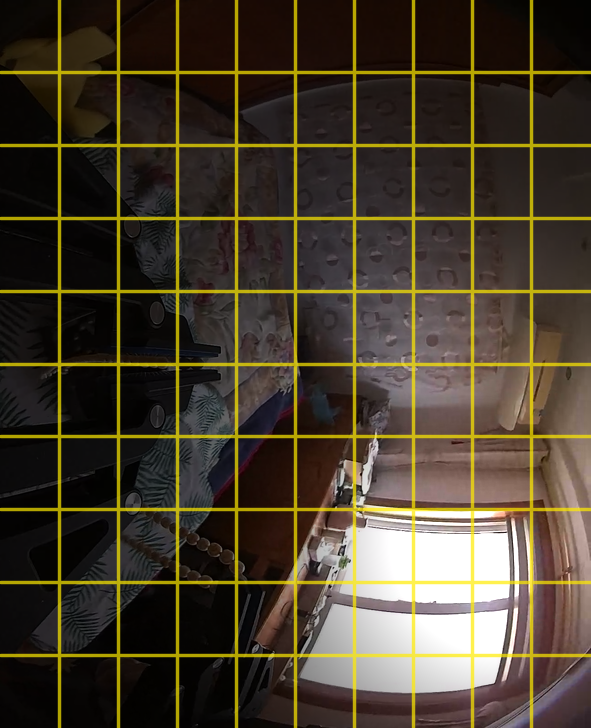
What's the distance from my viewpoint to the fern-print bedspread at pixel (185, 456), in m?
It's roughly 0.45 meters from the lens.
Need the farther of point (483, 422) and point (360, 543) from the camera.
point (483, 422)
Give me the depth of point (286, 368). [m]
It's 1.46 meters away.
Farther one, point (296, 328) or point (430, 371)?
That would be point (296, 328).
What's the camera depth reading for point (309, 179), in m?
I'd estimate 1.69 meters.
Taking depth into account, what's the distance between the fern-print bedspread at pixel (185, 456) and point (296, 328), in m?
My estimate is 1.88 meters.
